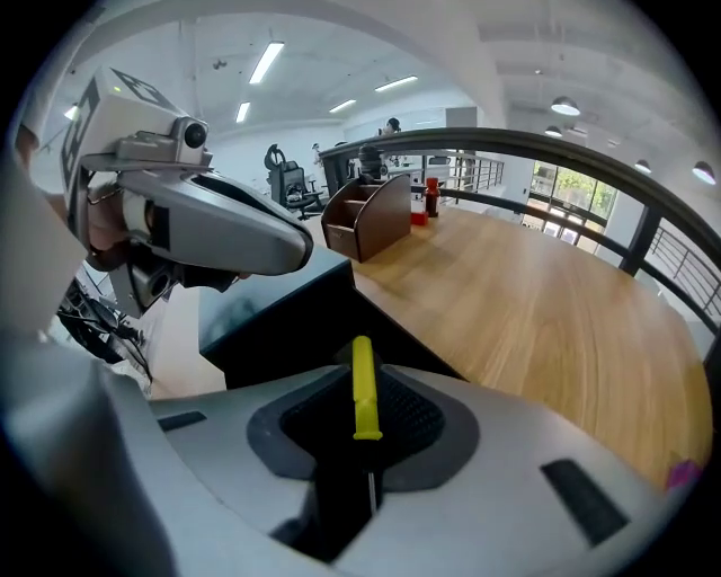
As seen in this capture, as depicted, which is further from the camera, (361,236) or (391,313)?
(361,236)

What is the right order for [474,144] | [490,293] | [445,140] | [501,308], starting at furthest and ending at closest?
[445,140], [474,144], [490,293], [501,308]

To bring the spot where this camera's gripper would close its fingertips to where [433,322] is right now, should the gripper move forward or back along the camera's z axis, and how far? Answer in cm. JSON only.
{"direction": "forward", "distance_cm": 7.2}

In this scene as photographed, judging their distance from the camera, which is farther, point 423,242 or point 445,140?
point 445,140

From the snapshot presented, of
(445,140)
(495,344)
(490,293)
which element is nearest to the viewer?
(495,344)

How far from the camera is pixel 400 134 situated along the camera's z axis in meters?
0.57

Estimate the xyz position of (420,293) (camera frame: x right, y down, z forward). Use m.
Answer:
(0.073, 0.015, 0.216)

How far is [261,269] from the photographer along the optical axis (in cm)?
8.0

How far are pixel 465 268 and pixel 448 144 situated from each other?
537 mm

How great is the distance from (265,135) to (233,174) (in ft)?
4.93

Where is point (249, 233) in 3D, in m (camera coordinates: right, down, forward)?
(-0.055, -0.023, 0.070)

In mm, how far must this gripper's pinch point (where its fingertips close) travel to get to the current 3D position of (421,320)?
105

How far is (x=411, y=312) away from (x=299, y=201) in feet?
9.96

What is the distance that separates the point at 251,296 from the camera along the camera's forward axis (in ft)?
0.46

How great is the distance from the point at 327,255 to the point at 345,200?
0.637 feet

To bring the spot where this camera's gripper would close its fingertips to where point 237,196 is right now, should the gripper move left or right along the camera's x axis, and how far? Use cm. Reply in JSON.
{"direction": "left", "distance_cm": 7.5}

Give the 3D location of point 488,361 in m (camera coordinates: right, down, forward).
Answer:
(0.118, 0.076, 0.133)

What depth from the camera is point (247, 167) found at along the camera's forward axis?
3774mm

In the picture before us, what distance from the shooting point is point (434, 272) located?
24.7 cm

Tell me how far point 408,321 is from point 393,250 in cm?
16.3

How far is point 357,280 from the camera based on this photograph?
0.837 feet

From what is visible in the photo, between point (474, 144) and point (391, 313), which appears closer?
point (391, 313)

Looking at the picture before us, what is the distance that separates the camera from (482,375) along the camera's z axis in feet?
0.41

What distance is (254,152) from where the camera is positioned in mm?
3711

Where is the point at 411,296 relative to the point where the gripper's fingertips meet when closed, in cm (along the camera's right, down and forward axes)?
(6.7, -3.4, 10.7)

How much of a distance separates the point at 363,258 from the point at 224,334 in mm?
224

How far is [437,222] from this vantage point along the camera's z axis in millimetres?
401
